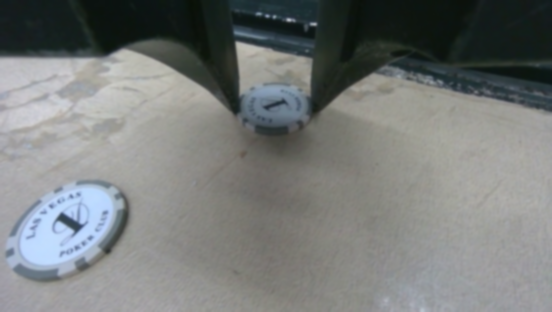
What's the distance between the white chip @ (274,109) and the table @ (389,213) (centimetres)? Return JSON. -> {"answer_cm": 7.3}
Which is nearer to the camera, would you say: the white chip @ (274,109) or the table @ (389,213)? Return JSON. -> {"answer": "table"}
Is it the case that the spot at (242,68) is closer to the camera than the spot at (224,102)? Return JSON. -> {"answer": false}
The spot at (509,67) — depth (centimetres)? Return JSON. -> {"answer_cm": 17.2}
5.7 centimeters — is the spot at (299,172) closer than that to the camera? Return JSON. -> {"answer": false}
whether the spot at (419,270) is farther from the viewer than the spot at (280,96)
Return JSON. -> {"answer": false}
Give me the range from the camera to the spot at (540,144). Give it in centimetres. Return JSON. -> {"answer_cm": 12.9}
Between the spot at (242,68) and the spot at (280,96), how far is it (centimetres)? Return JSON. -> {"answer_cm": 4.1}
